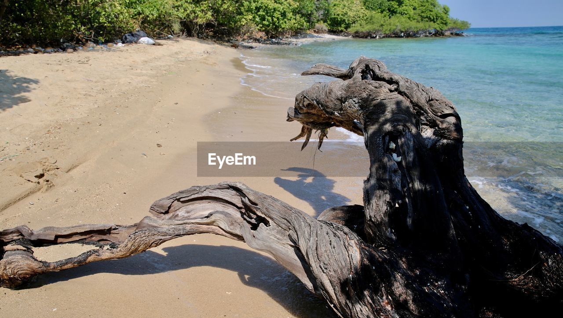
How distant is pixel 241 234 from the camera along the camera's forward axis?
300cm

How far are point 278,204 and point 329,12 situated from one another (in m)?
47.8

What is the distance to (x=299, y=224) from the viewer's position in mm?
2723

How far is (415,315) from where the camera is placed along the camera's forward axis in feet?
7.43

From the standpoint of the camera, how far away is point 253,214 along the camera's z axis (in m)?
3.03

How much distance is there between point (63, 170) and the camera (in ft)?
17.7

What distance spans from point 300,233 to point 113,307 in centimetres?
155

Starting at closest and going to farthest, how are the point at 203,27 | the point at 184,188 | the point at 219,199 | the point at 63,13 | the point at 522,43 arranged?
1. the point at 219,199
2. the point at 184,188
3. the point at 63,13
4. the point at 203,27
5. the point at 522,43

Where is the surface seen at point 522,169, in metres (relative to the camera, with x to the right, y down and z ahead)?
(3.98, 0.18, 6.62)

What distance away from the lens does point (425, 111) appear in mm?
3068

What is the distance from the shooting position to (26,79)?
861cm

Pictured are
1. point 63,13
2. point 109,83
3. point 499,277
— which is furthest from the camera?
point 63,13

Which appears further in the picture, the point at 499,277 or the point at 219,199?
the point at 219,199

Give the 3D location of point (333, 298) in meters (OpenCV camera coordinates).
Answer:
(0.32, 0.85, 2.44)

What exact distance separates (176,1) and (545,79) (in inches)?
784

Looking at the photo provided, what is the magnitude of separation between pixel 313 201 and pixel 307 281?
2.51 meters

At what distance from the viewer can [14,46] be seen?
12.9 meters

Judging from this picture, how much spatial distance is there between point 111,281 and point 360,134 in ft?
8.26

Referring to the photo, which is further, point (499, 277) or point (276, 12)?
point (276, 12)

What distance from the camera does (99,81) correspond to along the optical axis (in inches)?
381

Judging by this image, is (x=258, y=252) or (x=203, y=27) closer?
(x=258, y=252)

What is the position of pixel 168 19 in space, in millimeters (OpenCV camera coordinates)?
(-6569, -8100, 23266)

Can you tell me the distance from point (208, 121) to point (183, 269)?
16.6 feet
